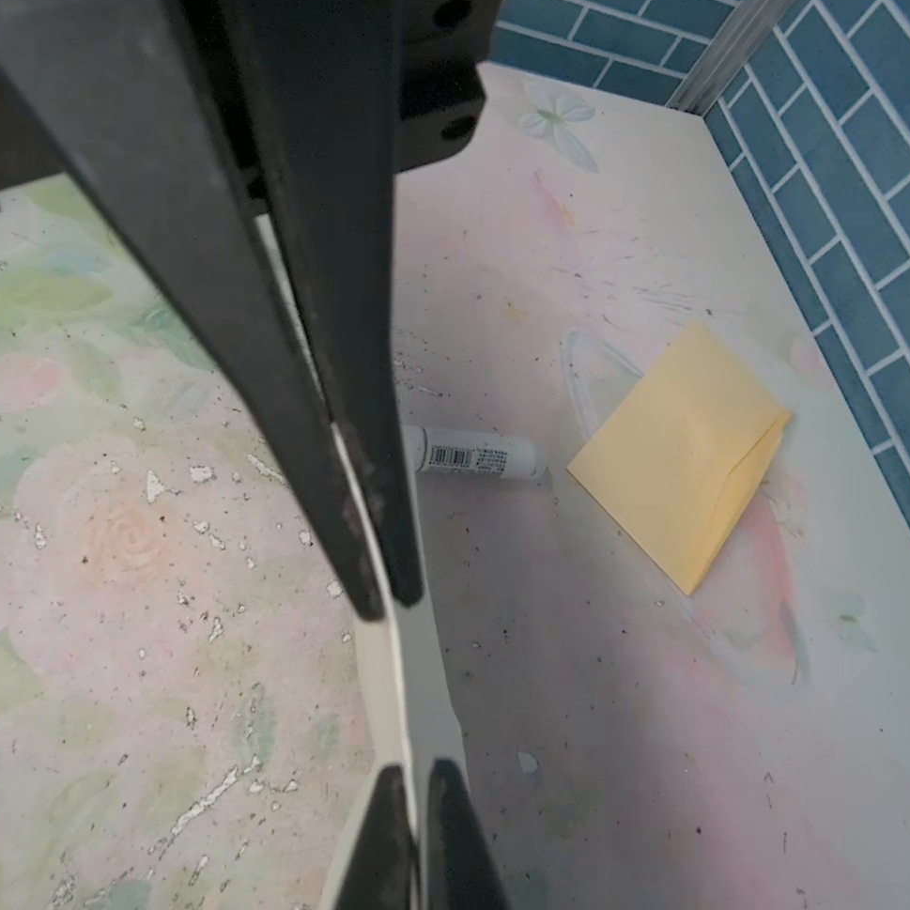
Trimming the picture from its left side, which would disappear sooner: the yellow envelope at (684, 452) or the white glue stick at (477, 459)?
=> the white glue stick
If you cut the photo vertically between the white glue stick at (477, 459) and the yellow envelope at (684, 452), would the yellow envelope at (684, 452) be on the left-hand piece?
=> no
